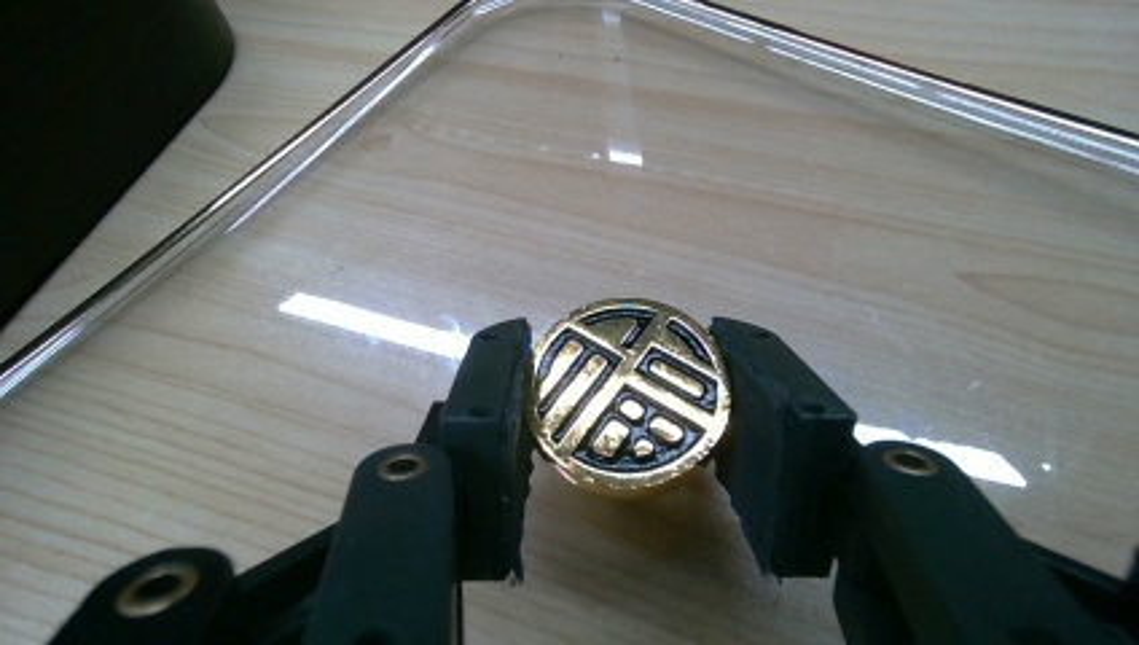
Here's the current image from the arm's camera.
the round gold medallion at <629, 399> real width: 1.1in
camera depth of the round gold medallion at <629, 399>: 3.2in
